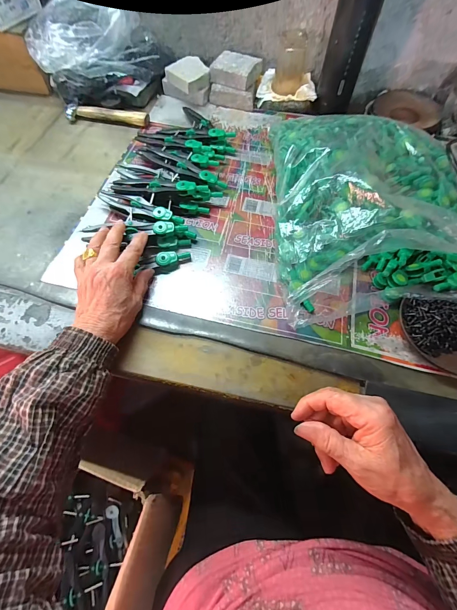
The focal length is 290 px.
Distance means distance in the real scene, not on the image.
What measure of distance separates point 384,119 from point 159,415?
0.876m

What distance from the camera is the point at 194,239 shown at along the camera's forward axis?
0.412 meters

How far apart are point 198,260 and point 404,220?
0.278 metres

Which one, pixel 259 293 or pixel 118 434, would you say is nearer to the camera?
pixel 259 293

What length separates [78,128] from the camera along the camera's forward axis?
0.543m

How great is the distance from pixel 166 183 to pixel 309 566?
19.96 inches

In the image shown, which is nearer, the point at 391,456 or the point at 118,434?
the point at 391,456

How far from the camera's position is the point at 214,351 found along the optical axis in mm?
335

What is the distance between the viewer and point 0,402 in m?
0.254

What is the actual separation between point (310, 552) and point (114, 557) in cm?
27.4

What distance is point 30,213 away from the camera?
1.438ft

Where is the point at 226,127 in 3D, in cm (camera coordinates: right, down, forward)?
(-0.4, -33.7, 55.4)

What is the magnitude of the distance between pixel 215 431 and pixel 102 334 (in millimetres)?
280

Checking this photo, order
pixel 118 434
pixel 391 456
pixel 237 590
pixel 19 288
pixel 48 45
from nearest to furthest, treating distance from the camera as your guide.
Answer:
pixel 391 456
pixel 237 590
pixel 19 288
pixel 48 45
pixel 118 434

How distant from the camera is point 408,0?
485 mm

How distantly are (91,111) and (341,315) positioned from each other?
57.9 cm

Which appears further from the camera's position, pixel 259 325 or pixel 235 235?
pixel 235 235

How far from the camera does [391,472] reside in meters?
0.227

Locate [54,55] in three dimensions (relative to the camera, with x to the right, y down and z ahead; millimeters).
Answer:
(-295, -423, 493)

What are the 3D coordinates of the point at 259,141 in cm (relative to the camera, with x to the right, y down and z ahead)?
(5.6, -29.8, 53.1)

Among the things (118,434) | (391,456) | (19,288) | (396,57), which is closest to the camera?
(391,456)

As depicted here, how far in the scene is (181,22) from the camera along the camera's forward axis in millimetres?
566

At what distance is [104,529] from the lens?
16.42 inches
